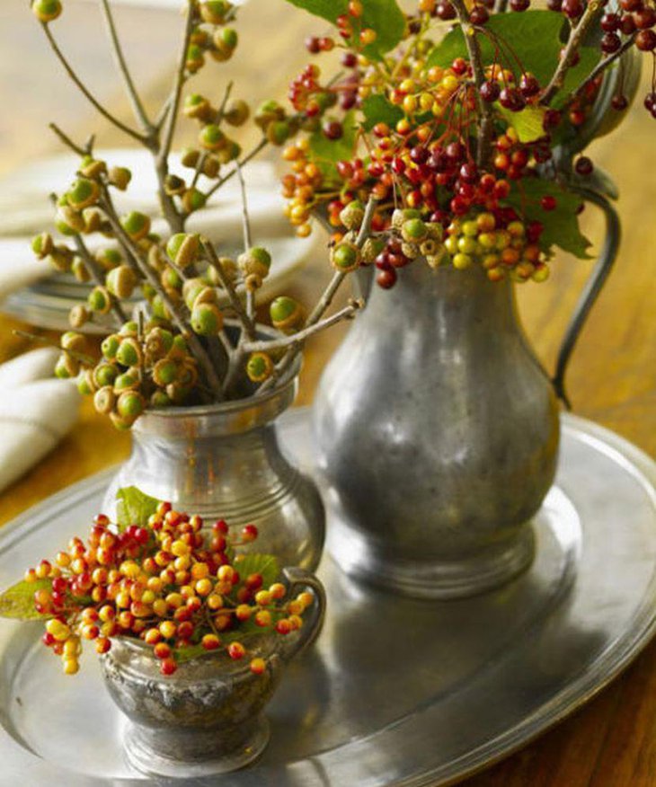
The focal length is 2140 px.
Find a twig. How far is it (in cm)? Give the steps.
Location: (320, 305)
Edge pixels: (262, 393), (376, 200)
Size in pixels = √((376 − 262)² + (393 − 200)²) = 224 px
True size ≈ 9.9 cm
Distance from the camera = focal length × true size ÷ size in pixels = 2140 × 9.9 ÷ 224 = 94.6 cm
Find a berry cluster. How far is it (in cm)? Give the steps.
Location: (160, 592)
Edge pixels: (25, 581), (311, 595)
Size in pixels = √((311 − 25)² + (595 − 581)²) = 286 px
True size ≈ 12.3 cm
Distance from the camera = focal length × true size ÷ size in pixels = 2140 × 12.3 ÷ 286 = 92.0 cm
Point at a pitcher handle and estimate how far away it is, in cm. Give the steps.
Location: (589, 288)
Edge pixels: (559, 398), (609, 202)
Size in pixels = √((609 − 559)² + (398 − 202)²) = 202 px
True size ≈ 10.6 cm
Distance from the camera = focal length × true size ÷ size in pixels = 2140 × 10.6 ÷ 202 = 112.3 cm
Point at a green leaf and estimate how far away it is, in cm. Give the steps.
Location: (522, 44)
Edge pixels: (439, 42), (599, 51)
Size in pixels = √((599 − 439)² + (51 − 42)²) = 160 px
True size ≈ 7.1 cm
Distance from the camera = focal length × true size ÷ size in pixels = 2140 × 7.1 ÷ 160 = 95.0 cm
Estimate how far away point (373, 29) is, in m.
0.98
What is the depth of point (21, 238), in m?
1.39
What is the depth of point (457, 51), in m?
0.96
